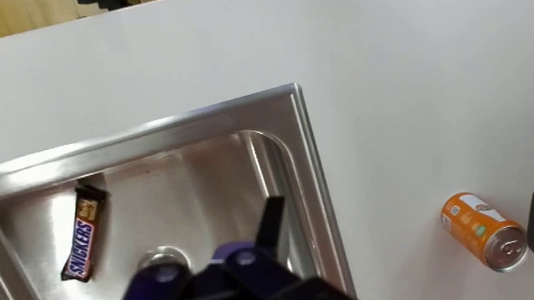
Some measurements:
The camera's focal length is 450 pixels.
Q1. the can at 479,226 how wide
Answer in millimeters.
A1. 54 millimeters.

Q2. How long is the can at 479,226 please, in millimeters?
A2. 108 millimeters.

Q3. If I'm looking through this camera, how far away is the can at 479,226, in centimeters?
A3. 49 centimeters.

